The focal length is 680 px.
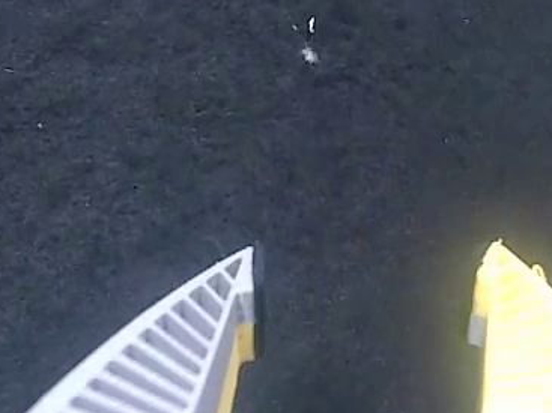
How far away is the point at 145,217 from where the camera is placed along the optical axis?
7.67 inches

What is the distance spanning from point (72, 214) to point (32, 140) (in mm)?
25

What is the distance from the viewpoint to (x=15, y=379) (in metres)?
0.169

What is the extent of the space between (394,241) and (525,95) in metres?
0.092

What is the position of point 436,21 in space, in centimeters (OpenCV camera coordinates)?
(6.3, -7.3, 26.1)

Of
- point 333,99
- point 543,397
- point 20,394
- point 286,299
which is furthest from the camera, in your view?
point 333,99

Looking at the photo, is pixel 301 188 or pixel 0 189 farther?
pixel 301 188

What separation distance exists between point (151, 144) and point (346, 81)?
7.3cm

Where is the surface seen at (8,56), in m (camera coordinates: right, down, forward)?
(-0.078, -0.044, 0.205)

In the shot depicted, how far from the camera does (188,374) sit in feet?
0.331

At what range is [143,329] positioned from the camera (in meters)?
0.110

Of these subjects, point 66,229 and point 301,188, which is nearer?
point 66,229

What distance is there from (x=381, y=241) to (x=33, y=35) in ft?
0.401

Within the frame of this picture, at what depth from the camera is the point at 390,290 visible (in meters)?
0.205

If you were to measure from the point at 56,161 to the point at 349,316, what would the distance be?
93 mm

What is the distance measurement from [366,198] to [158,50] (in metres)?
0.082

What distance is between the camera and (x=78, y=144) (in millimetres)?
199

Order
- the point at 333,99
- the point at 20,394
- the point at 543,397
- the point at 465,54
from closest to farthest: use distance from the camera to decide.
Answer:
the point at 543,397 < the point at 20,394 < the point at 333,99 < the point at 465,54

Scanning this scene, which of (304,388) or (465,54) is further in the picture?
(465,54)

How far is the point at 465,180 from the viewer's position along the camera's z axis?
23.0 cm

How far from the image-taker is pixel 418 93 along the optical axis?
243 mm

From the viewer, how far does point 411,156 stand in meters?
0.229

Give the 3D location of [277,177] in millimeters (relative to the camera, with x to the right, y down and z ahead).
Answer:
(0, -9, 212)
